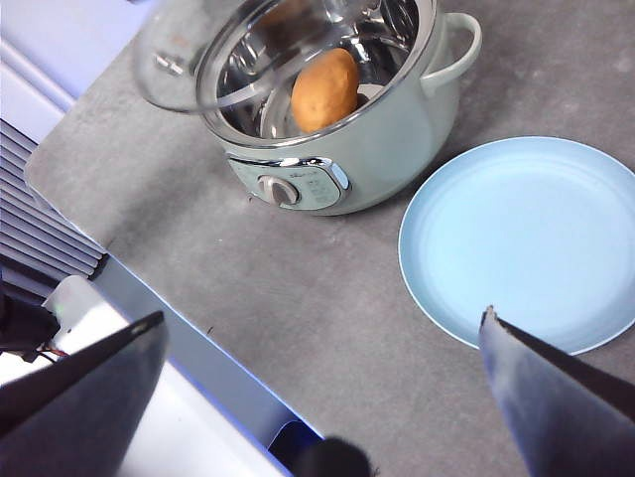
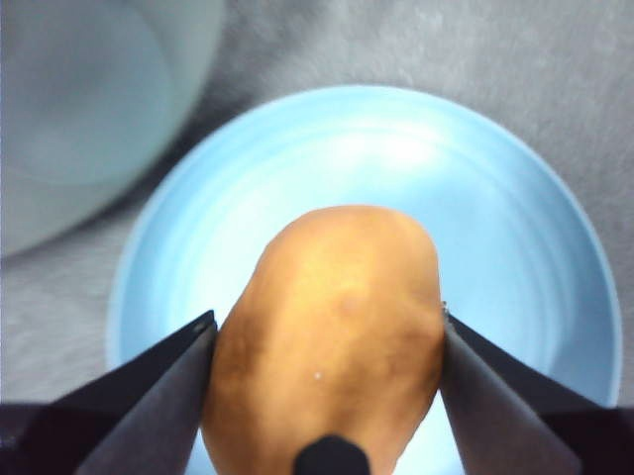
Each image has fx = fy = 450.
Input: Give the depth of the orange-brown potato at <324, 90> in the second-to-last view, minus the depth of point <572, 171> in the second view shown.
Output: 0.207 metres
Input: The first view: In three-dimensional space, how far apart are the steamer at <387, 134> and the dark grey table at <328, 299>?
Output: about 0.166 metres
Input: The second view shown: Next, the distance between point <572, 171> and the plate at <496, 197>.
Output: about 0.044 metres
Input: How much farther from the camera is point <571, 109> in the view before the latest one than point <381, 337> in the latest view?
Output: 0.334 metres
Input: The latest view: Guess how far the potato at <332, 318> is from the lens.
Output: about 0.096 metres
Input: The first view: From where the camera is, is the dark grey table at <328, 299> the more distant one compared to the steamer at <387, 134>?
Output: yes
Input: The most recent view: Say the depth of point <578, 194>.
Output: about 0.215 metres
